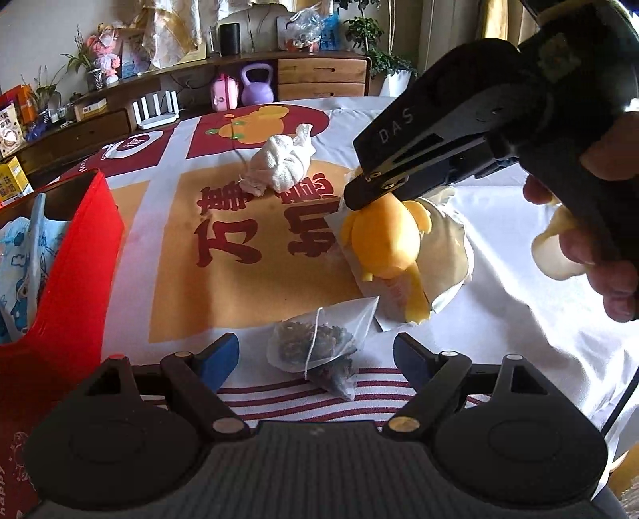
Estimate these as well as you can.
> How far off is the point at column 454, row 375 from the point at column 462, row 78 in cm? Number only.
9.8
> How far off is the point at column 276, row 110 from the point at column 396, row 401 in cm? Number only.
49.7
> How far off is the point at column 265, row 152 from the point at column 552, row 304 in cm? Number only.
28.7
> distance camera the point at column 452, row 256
Give it in cm. Number only.
17.8
